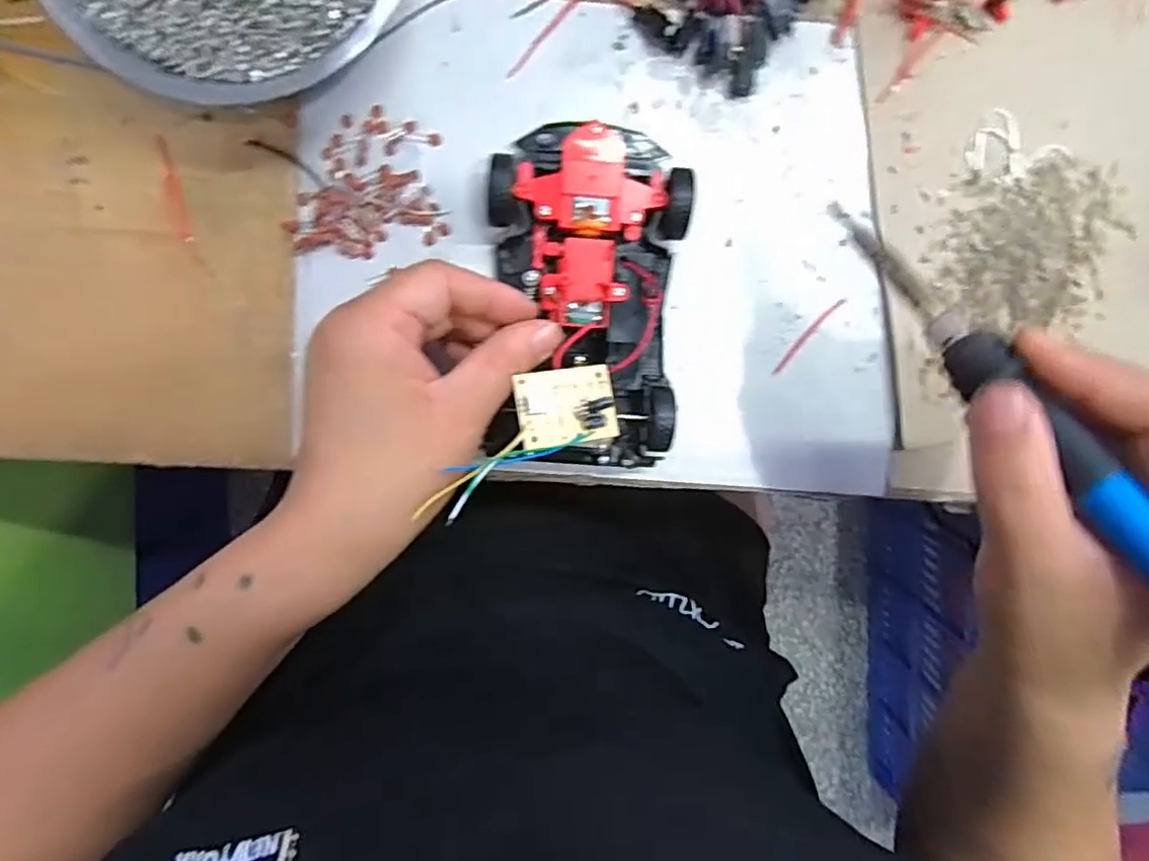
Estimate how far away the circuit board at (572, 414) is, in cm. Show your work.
Endpoints: (515, 408), (616, 408)
True size ~ 3.9 cm
Size in the image = 616 - 515 = 101 px
Focal length ~ 640 px
Depth = focal length * true size / size in the image = 640 * 3.9 / 101 = 24.7 cm
